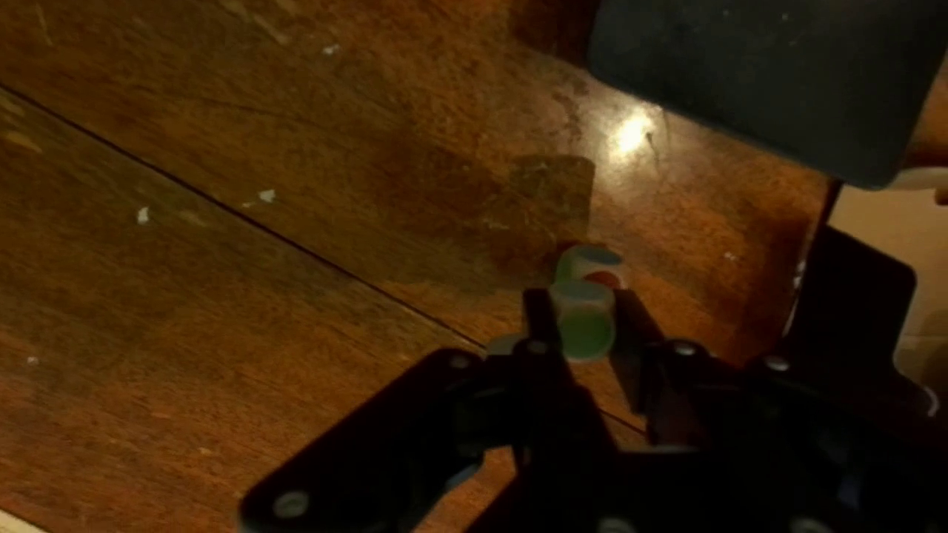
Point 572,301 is 4 cm above the table.
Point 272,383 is 0 cm above the table.
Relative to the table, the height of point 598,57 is 3 cm.
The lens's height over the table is 17 cm.
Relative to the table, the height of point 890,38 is 2 cm.
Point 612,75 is 3 cm above the table.
